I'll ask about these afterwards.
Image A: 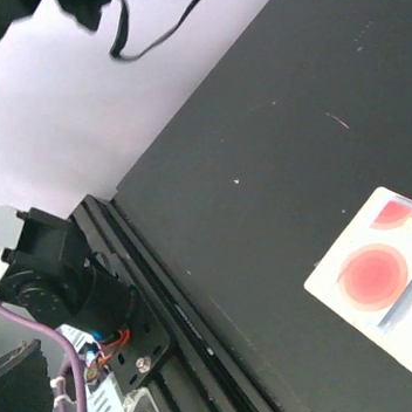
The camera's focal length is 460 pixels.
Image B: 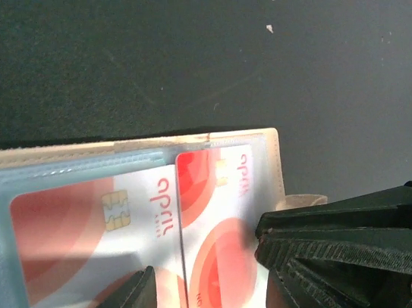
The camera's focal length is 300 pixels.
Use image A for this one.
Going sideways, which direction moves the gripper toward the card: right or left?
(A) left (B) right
(B) right
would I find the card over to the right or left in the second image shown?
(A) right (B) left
(B) left
